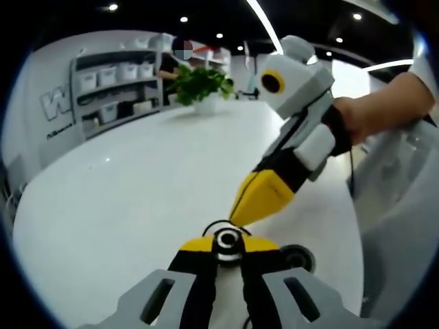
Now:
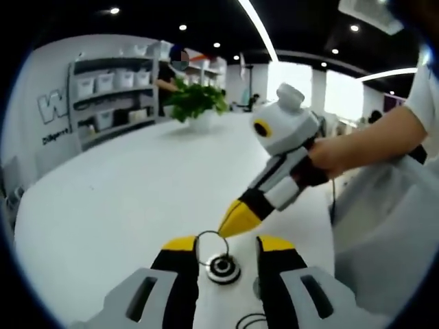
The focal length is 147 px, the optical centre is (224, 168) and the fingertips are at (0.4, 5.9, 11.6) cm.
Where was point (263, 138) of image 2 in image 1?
[275, 95]
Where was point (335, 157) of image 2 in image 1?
[360, 115]
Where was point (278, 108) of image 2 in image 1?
[289, 58]
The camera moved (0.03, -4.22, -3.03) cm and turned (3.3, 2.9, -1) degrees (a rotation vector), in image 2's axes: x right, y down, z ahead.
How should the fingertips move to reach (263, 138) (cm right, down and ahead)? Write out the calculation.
In image 1: (275, 95)
Lens distortion: too large to triangulate
Estimated depth ≈ 18.2 cm
Right of the camera ≈ 5.1 cm
Down from the camera ≈ -4.0 cm
From the fingertips = (right, down, depth) − fingertips = (5.1, -4.0, 18.2) − (0.4, 5.9, 11.6) = (4.7, -9.9, 6.6) cm
Would closing now pinch that exact spot? no
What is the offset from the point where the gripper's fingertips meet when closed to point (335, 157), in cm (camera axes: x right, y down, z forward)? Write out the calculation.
In image 1: (360, 115)
Lens distortion: too large to triangulate
Estimated depth ≈ 14.8 cm
Right of the camera ≈ 14.3 cm
Down from the camera ≈ -1.4 cm
From the fingertips = (right, down, depth) − fingertips = (14.3, -1.4, 14.8) − (0.4, 5.9, 11.6) = (13.9, -7.3, 3.2) cm
Would closing now pinch that exact spot? no
